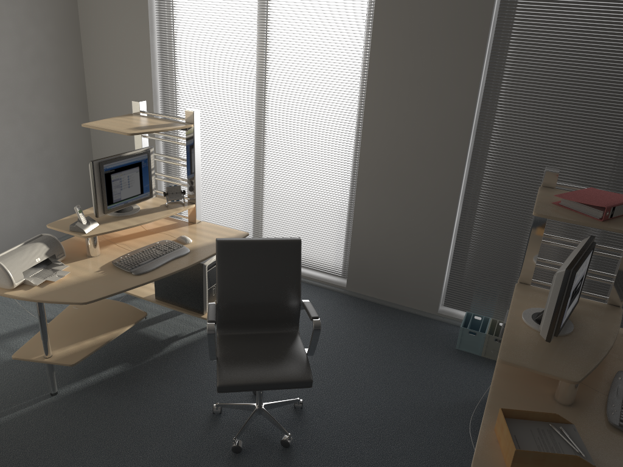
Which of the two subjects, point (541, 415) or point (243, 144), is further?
point (243, 144)

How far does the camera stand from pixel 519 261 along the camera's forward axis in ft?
13.2

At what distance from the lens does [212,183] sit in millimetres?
4969

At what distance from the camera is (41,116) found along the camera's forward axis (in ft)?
15.6

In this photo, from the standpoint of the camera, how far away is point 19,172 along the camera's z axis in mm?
4694

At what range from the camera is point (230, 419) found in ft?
10.5

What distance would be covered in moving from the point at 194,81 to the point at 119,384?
2713mm

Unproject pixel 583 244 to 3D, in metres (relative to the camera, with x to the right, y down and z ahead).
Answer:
(1.32, 0.05, 2.63)

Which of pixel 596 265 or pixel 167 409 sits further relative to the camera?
pixel 596 265

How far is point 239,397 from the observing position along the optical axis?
3.38m

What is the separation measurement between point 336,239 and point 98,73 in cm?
271

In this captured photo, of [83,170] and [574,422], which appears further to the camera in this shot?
[83,170]

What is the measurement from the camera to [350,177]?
177 inches

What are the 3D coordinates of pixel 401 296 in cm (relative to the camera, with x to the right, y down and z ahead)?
(75, 52, 446)

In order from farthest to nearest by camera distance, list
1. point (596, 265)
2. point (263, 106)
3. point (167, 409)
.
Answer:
point (263, 106) → point (596, 265) → point (167, 409)

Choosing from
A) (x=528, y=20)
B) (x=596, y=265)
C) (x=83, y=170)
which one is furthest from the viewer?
(x=83, y=170)

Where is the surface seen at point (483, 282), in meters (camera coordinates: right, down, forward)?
(1.34, 0.38, 4.19)

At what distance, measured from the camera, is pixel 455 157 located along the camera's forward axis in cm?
389

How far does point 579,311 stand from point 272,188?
2.69m

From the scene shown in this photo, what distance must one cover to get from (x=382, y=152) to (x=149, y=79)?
2.22 meters

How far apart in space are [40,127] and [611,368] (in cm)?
471

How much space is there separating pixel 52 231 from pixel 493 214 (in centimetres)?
400

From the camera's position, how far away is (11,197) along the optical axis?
4680mm
